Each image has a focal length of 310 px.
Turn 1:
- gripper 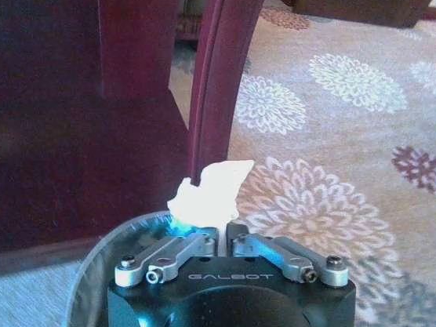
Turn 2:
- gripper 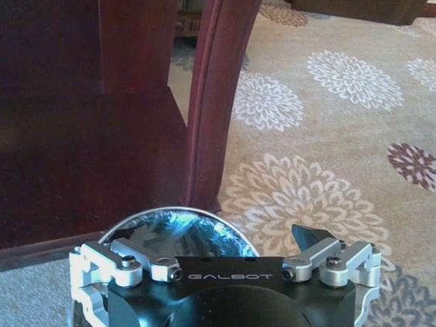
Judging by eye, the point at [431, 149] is 1111 mm from the camera.
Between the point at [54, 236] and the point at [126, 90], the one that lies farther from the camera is the point at [126, 90].
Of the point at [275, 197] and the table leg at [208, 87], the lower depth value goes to the table leg at [208, 87].
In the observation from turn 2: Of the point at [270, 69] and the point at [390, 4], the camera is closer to the point at [270, 69].
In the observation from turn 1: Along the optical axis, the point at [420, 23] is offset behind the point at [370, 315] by 1505 mm.
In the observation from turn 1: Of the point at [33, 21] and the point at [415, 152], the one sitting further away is the point at [415, 152].
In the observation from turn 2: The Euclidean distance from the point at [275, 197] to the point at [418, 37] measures 1771 mm.
